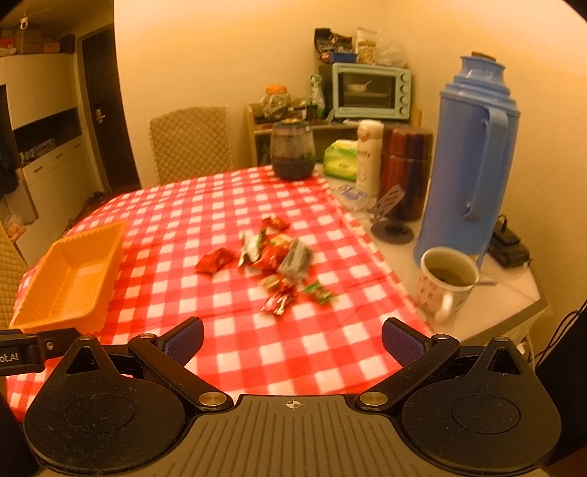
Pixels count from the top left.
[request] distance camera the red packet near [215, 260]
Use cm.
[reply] 44.6 cm.
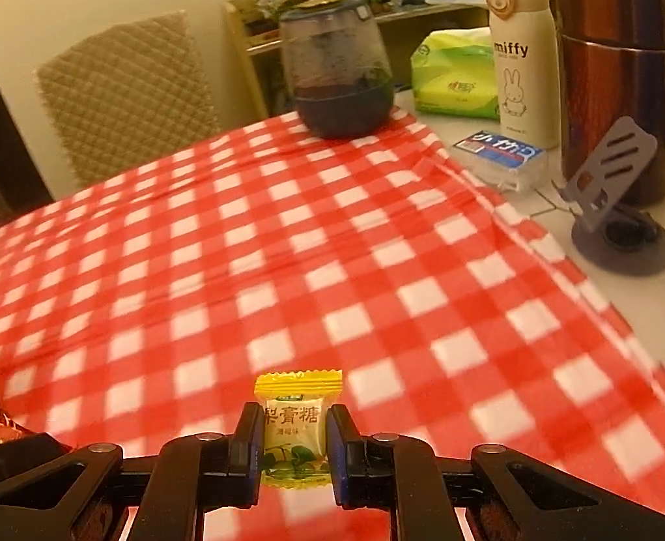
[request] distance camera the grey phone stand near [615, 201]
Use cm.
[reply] 29.0 cm.
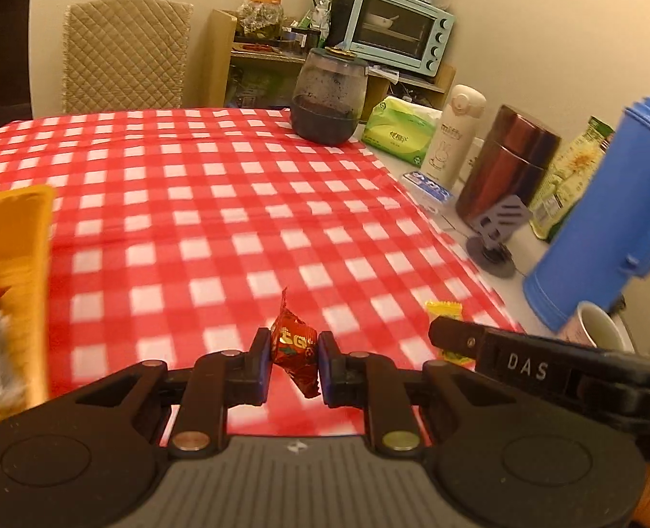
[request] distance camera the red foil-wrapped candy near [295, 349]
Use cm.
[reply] 13.4 cm.
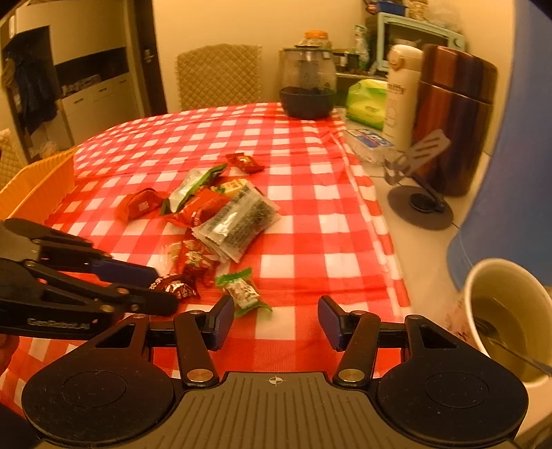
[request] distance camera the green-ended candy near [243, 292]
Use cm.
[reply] 18.6 cm.
